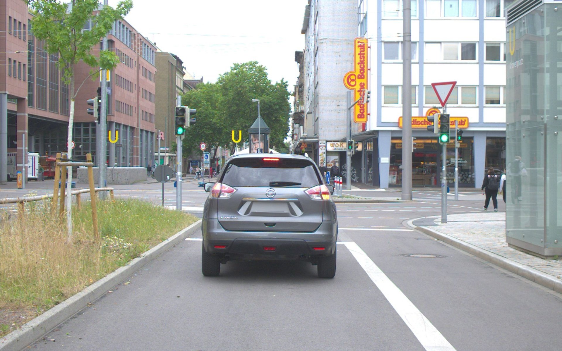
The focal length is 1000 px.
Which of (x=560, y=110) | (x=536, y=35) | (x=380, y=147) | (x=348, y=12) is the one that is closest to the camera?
(x=560, y=110)

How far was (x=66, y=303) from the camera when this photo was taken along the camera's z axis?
1034 cm

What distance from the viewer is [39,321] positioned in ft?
29.9

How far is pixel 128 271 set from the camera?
1336cm

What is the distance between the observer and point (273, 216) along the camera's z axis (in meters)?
12.6

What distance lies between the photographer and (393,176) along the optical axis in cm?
6512

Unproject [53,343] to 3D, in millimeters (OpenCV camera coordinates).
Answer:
(-1912, 1448, 8499)

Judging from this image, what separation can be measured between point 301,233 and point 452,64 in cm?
5383

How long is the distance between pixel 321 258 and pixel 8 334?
512cm

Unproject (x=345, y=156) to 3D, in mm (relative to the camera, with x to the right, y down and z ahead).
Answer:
(5247, -1226, 79580)

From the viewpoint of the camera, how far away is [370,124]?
70274 mm

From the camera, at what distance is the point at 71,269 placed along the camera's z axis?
12.1 m

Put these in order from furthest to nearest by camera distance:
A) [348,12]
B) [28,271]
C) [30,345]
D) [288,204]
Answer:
1. [348,12]
2. [288,204]
3. [28,271]
4. [30,345]

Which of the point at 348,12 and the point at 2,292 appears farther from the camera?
the point at 348,12

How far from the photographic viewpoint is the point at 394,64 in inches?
2547

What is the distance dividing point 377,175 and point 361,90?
35.2 feet

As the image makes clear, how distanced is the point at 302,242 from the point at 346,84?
67283mm

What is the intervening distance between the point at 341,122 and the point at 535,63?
6210 centimetres

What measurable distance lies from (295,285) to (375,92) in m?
48.1

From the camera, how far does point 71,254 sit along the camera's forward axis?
39.8 ft

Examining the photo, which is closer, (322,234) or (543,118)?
(322,234)

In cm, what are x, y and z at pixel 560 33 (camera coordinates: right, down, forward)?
(440, -215, 1570)

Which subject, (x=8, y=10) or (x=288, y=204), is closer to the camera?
(x=288, y=204)
